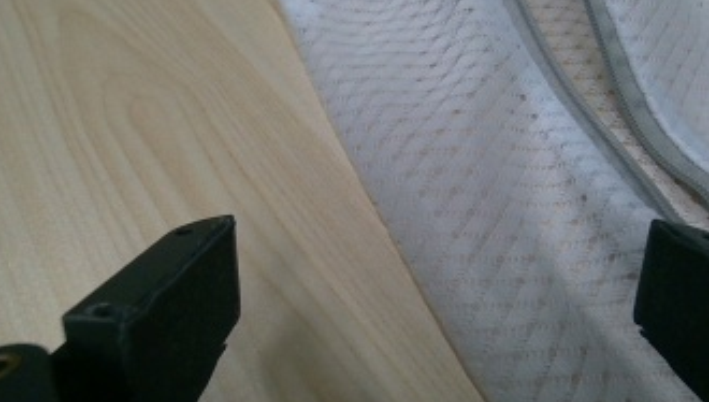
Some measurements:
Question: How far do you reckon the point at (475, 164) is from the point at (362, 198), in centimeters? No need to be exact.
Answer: 3

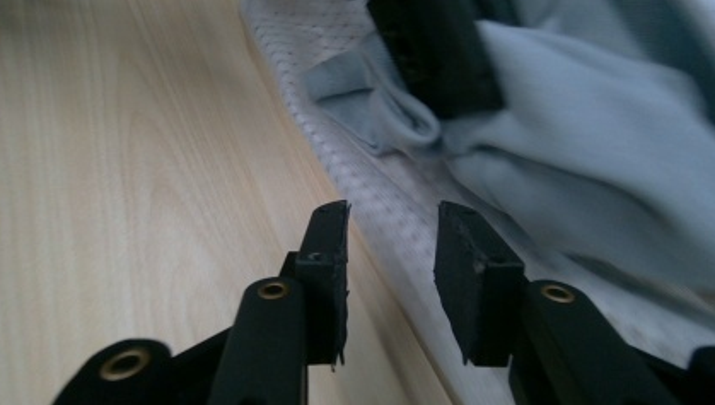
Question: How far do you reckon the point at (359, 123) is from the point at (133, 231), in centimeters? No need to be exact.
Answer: 10

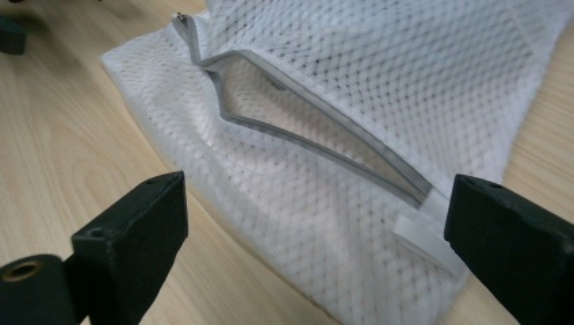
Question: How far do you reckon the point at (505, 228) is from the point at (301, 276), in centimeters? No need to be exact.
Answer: 9

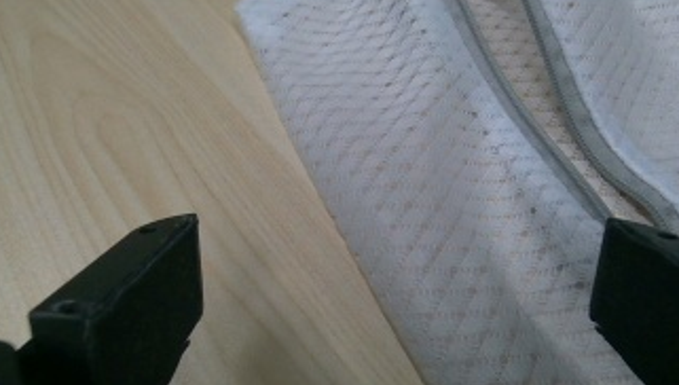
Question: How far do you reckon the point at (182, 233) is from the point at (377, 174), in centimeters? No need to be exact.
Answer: 7

